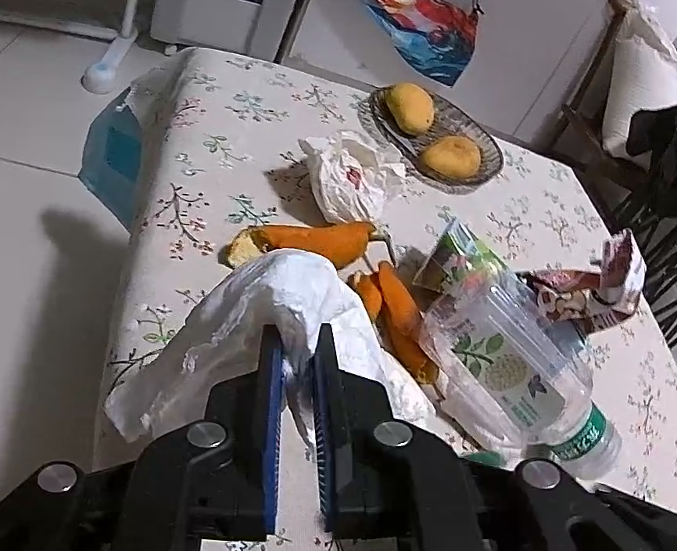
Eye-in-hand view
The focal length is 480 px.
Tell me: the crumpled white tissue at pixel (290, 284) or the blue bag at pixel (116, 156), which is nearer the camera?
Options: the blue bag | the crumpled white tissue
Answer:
the crumpled white tissue
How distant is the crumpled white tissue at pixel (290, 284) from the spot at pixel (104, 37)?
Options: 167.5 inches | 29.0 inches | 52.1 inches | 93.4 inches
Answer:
52.1 inches
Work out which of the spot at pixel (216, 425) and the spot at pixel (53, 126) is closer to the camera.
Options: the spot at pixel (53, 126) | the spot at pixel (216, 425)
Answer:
the spot at pixel (216, 425)
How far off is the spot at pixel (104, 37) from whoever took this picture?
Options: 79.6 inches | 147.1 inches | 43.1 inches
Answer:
43.1 inches
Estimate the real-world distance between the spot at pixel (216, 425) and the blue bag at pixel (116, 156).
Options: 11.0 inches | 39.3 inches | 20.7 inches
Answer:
20.7 inches
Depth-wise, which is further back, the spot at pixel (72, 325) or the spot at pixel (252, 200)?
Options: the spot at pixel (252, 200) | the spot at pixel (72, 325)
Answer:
the spot at pixel (72, 325)
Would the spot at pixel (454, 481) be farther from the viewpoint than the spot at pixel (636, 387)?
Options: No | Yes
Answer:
No
